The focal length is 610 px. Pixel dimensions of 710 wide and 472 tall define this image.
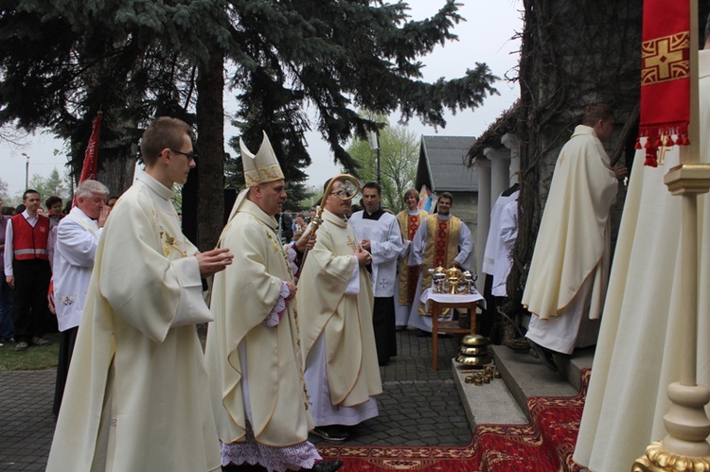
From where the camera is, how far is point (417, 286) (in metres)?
9.55

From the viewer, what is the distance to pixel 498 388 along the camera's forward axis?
17.9 feet

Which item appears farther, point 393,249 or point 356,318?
point 393,249

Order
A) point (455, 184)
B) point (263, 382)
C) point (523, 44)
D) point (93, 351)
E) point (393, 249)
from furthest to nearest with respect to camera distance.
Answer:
point (455, 184), point (393, 249), point (523, 44), point (263, 382), point (93, 351)

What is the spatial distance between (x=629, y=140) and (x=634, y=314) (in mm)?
4120

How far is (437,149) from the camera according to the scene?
23266 millimetres

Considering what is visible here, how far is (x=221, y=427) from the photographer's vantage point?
3.86 meters

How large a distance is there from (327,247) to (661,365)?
10.6 feet

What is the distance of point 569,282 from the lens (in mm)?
4402

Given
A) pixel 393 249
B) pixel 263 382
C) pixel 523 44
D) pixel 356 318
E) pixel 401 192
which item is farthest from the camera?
pixel 401 192

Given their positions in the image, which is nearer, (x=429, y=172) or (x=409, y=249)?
(x=409, y=249)

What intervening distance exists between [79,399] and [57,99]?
738 cm

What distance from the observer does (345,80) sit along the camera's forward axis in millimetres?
9609

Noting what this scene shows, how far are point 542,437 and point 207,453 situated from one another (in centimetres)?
219

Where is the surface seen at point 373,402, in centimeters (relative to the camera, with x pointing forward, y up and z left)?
(514, -141, -16)

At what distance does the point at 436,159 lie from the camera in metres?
22.4

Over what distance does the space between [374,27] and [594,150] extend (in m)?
5.26

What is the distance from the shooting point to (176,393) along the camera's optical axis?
9.09 ft

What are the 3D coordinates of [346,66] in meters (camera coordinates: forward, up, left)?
(9.40, 2.63, 0.12)

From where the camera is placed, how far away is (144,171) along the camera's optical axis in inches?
116

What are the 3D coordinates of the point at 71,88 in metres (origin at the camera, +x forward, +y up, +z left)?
(8.89, 2.16, 4.16)

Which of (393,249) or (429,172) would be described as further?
(429,172)

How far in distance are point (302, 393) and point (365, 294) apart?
146 cm
